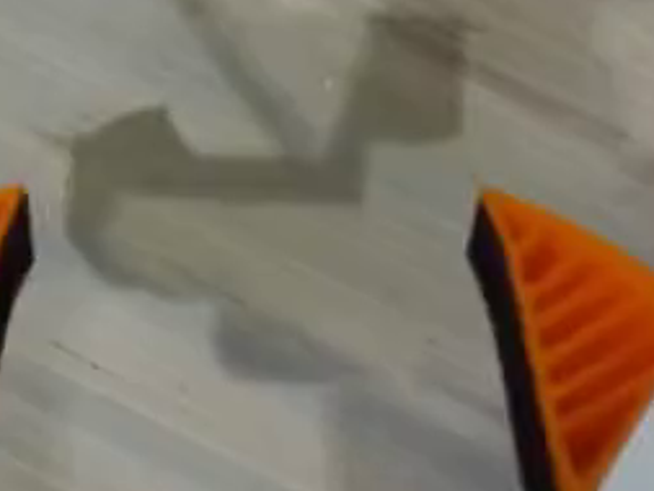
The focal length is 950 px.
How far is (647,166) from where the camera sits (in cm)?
29.0

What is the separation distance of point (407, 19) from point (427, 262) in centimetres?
7.5

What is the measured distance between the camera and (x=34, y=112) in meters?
0.285

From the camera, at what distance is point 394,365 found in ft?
1.020

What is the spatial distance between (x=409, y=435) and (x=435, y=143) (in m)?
0.098

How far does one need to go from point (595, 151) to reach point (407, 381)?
0.304 feet

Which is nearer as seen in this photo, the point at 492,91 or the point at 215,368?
the point at 492,91

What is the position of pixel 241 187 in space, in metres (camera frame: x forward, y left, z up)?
(0.292, 0.027, 0.018)

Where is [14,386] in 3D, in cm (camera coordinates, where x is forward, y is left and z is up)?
(31.5, 10.6, -4.8)

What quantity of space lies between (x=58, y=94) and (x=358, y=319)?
118 mm

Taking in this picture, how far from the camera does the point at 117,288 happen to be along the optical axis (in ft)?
0.995

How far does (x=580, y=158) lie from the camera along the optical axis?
0.289m

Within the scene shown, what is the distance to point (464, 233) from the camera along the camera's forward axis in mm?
296

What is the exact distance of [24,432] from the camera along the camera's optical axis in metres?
0.321

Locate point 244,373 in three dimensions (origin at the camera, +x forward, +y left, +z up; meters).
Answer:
(0.312, 0.028, -0.042)

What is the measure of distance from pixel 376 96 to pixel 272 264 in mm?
62

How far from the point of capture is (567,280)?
0.189 meters

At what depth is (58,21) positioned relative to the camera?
276mm

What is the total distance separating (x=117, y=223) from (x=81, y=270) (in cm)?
2.0
